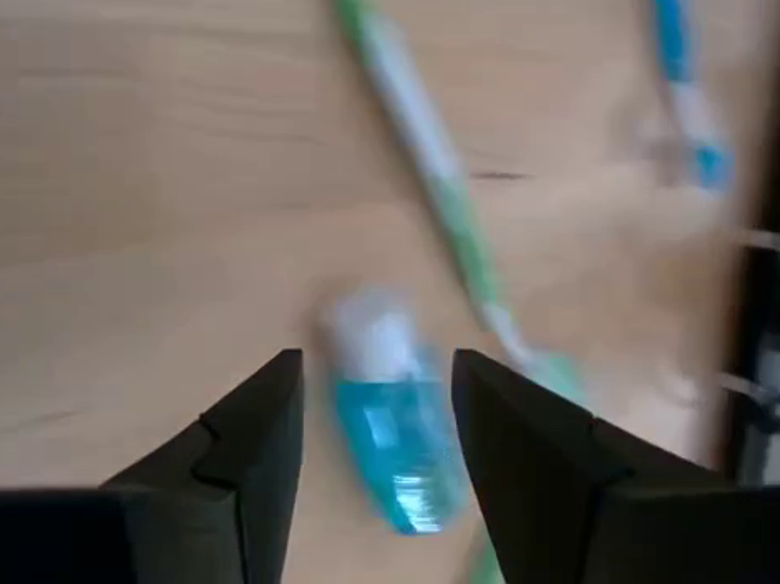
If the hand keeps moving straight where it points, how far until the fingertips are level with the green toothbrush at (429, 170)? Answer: That'd be 8 cm.
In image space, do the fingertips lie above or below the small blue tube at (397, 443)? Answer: In the frame, the fingertips are above the small blue tube at (397, 443).
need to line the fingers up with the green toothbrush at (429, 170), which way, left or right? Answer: Pretty sure it's right.
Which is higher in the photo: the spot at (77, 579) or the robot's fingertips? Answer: In the photo, the robot's fingertips appear higher than the spot at (77, 579).
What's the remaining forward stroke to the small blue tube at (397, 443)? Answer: The small blue tube at (397, 443): 5 cm.
